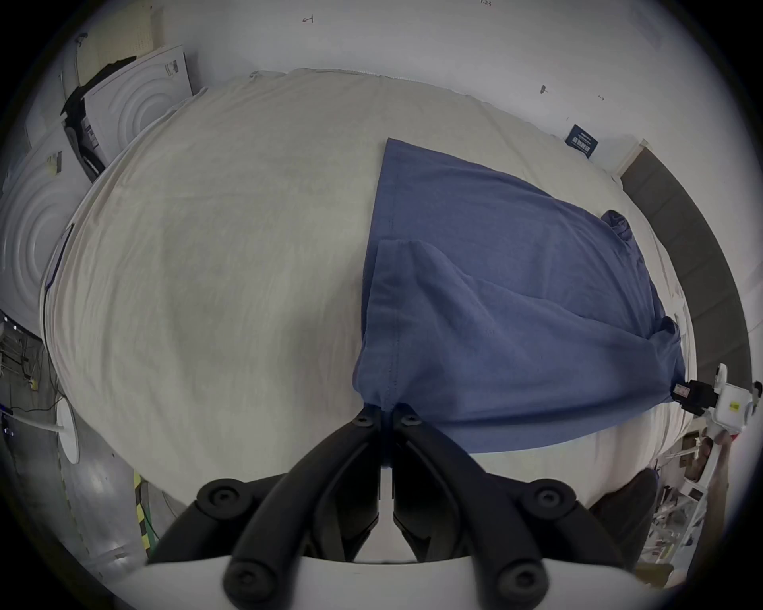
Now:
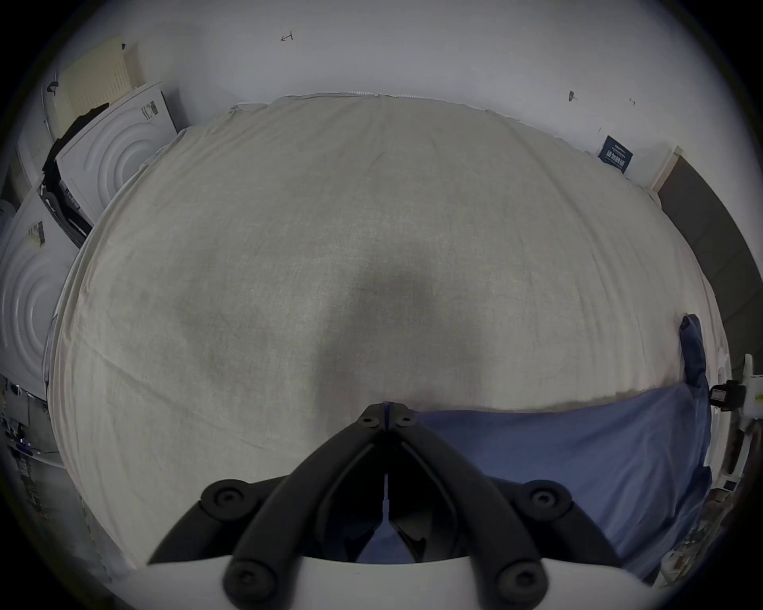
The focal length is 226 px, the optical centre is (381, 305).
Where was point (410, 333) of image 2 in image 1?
[406, 163]
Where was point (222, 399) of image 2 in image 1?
[299, 180]
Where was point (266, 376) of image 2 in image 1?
[330, 170]
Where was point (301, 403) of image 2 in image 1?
[351, 178]
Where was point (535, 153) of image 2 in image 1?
[495, 121]
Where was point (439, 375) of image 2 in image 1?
[421, 176]
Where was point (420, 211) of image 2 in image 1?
[410, 130]
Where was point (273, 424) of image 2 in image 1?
[334, 186]
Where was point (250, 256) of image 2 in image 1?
[314, 135]
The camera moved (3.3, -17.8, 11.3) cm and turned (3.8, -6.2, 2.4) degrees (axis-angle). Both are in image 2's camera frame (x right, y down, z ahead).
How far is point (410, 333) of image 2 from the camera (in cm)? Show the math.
In image 1: (406, 163)
Lens distortion: too large to triangulate
Depth by eye ≈ 13.7 cm
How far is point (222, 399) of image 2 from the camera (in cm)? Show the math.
In image 1: (299, 180)
Lens distortion: too large to triangulate
Depth by eye ≈ 11.5 cm
